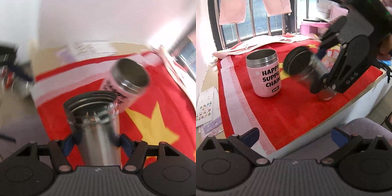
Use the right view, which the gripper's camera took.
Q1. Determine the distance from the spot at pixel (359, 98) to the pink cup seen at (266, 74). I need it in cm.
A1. About 29 centimeters apart.

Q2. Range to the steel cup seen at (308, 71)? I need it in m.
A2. Maybe 0.19 meters.

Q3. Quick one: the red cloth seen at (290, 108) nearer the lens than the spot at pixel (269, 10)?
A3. yes

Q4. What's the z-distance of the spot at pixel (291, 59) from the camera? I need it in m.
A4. About 0.19 meters.

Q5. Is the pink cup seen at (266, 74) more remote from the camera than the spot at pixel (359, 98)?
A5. no

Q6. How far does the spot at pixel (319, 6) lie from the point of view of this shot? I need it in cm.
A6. I'd say 77 centimeters.

